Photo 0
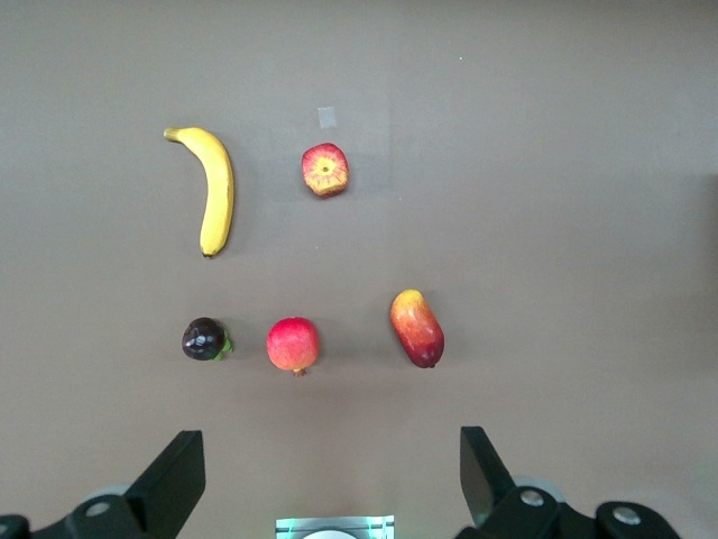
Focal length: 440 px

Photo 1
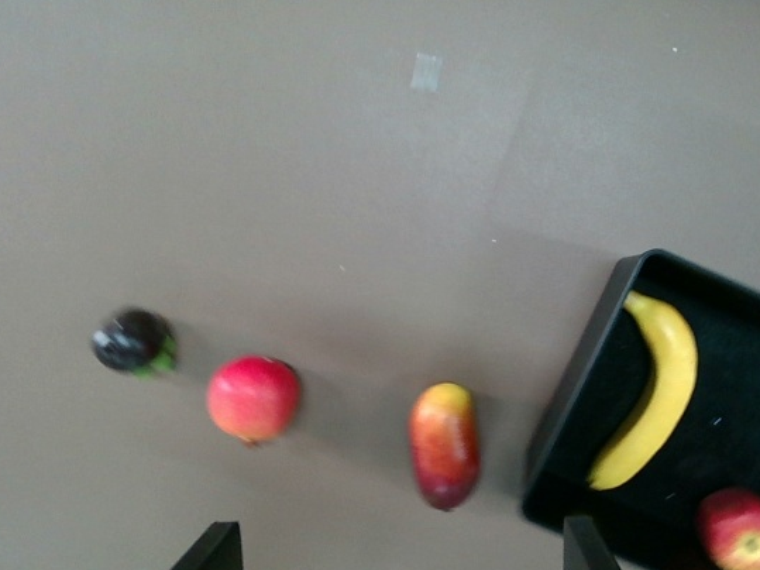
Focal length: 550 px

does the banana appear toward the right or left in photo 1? right
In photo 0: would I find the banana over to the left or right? left
